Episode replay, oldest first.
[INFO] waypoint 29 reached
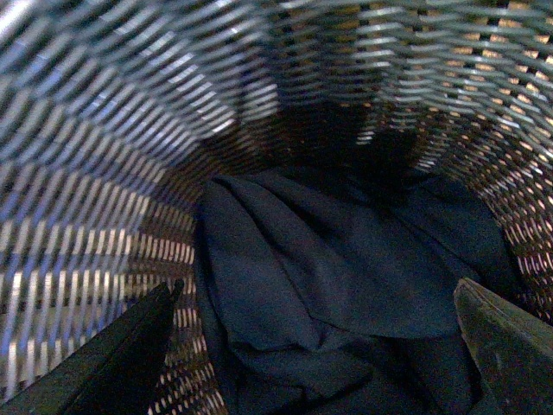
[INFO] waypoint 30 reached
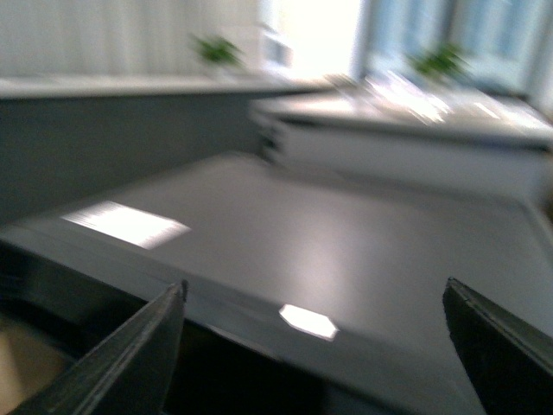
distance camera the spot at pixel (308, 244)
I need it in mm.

441 mm

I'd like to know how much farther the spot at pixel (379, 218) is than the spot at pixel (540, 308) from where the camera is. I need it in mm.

204 mm

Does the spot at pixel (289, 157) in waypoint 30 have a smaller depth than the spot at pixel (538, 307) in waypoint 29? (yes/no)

no

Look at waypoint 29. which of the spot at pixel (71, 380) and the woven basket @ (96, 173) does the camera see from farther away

the woven basket @ (96, 173)

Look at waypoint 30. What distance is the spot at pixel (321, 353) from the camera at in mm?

268 mm

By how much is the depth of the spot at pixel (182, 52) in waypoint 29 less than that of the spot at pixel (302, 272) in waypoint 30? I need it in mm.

209 mm

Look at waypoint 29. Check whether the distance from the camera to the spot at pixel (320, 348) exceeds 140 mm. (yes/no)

yes

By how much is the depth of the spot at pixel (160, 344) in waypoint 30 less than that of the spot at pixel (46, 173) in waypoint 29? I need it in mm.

88 mm

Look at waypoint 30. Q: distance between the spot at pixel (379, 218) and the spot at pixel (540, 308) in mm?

242 mm

